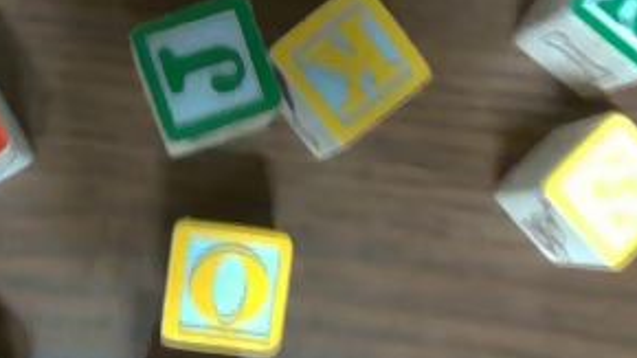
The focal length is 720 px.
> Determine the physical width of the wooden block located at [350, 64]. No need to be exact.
I'd estimate 35 mm.
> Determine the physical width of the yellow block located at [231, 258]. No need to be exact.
I'd estimate 29 mm.
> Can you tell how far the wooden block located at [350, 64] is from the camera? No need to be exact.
It's about 175 mm away.
